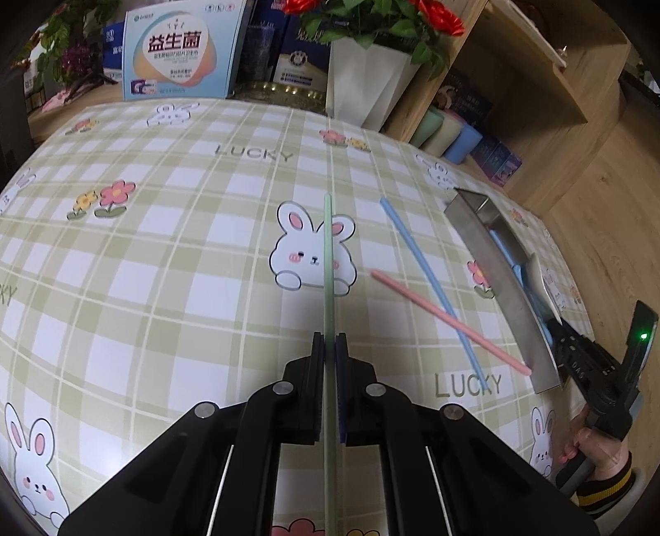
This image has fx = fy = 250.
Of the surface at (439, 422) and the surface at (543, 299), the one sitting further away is the surface at (543, 299).
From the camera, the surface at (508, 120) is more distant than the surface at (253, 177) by 30.6 cm.
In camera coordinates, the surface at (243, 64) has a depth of 41.9 cm.
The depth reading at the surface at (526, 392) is 19.3 cm.
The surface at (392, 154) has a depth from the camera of 37.1 cm.
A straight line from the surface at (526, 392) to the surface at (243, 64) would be 78.1 cm long.
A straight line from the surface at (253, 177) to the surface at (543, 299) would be 39.0 cm long.
